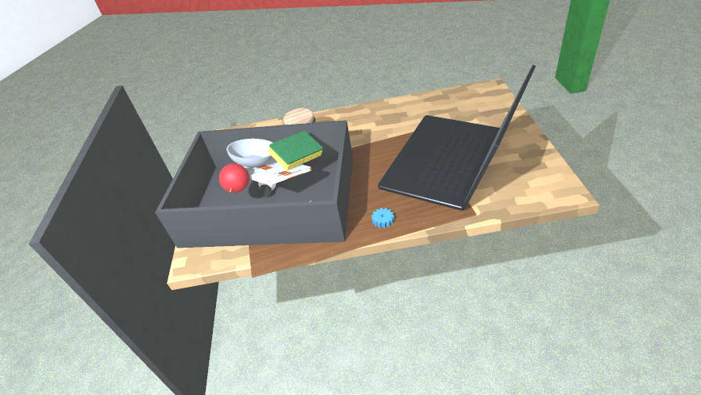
> If I'm looking through this camera, how far away is the sponge at [295, 150]? Give it in cm. Just the number.
105.0
> What depth would a depth sensor at the camera report for the gear at [382, 218]? Give it in cm. Just the number.
99.9
> Find the depth of the laptop at [446, 158]. Give it in cm. Just the number.
112.2
> How far off is the sponge at [295, 150] from the gear at [382, 218]? Give it in cm. Just the number.
26.5
> What is the distance between the camera and the bowl at [250, 151]? Give it in cm. Just the number.
113.1
